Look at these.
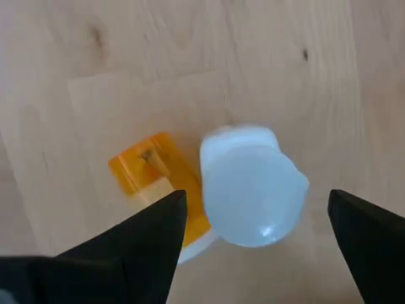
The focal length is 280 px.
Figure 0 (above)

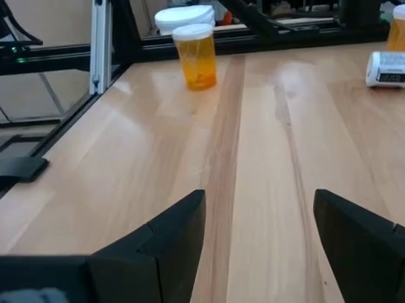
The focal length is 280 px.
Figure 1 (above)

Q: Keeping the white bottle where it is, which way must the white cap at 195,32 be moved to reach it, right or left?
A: right
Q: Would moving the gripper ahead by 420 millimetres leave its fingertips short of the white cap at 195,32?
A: no
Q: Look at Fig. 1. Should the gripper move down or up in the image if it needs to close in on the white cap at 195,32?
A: up
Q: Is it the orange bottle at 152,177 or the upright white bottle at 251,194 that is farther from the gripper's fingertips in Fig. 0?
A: the orange bottle
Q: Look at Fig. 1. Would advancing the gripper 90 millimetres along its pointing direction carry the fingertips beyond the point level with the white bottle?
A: no
